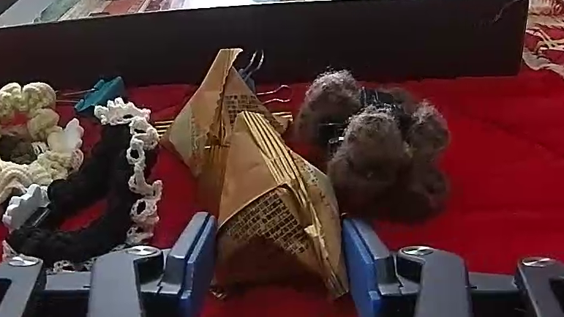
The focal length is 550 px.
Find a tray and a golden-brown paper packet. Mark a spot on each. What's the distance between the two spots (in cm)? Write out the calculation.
Tray: at (363, 15), depth: about 23.4 cm
Golden-brown paper packet: at (278, 206), depth: about 13.4 cm
Difference in the image plane: about 7.3 cm
Depth difference = 23.4 - 13.4 = 10.0 cm
Total distance = sqrt(difference in the image plane^2 + depth difference^2) = sqrt(7.3^2 + 10.0^2) = 12.4 cm
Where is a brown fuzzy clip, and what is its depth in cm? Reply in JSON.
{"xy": [380, 143], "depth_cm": 17.0}
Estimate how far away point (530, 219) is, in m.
0.168
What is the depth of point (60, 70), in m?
0.280
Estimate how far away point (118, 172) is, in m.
0.183
